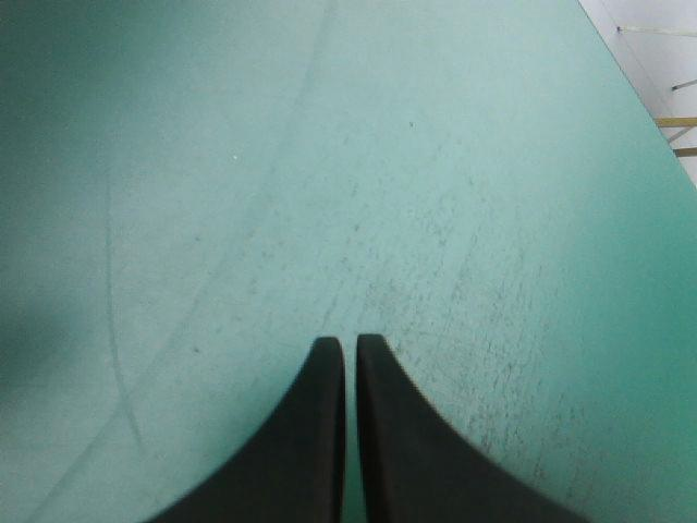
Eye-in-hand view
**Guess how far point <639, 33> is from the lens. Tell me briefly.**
The depth of point <639, 33> is 2063 mm.

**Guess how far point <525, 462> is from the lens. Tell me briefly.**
The depth of point <525, 462> is 395 mm.

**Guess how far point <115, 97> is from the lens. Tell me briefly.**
The depth of point <115, 97> is 239 mm.

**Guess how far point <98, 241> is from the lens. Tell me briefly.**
The depth of point <98, 241> is 228 mm.

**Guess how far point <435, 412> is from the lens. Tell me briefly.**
The depth of point <435, 412> is 83 mm.

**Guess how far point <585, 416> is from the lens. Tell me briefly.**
The depth of point <585, 416> is 450 mm.

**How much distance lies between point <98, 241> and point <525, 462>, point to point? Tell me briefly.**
Measured point to point, point <98, 241> and point <525, 462> are 331 mm apart.

